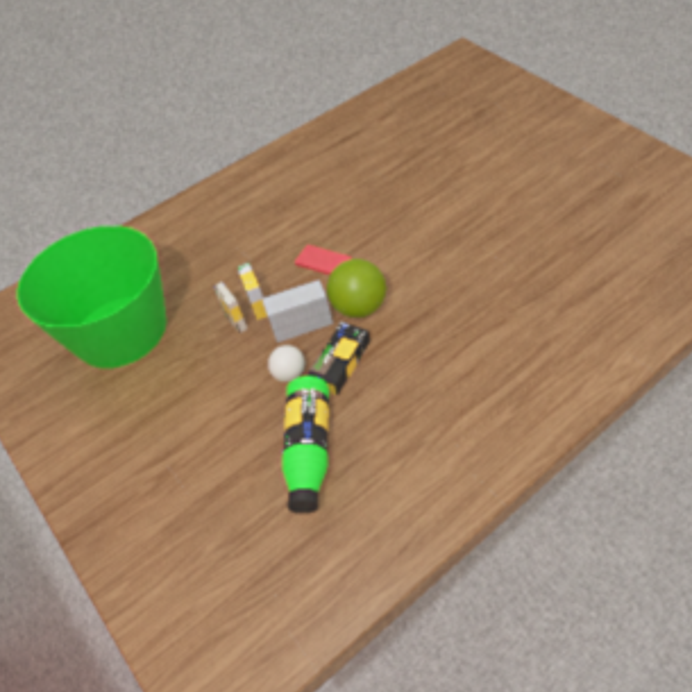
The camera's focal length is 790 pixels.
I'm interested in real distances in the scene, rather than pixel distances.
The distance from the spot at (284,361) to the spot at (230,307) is 102 mm.
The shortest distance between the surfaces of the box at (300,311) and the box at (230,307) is 30 mm.
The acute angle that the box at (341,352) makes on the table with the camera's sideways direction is 62°.
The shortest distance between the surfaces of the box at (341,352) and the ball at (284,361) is 9 mm.
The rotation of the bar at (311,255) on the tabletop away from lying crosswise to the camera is 28°.
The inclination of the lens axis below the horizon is 51°.
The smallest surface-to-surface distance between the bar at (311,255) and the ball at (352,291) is 30 mm.
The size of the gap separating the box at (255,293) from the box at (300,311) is 18 mm.
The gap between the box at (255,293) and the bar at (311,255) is 60 mm.
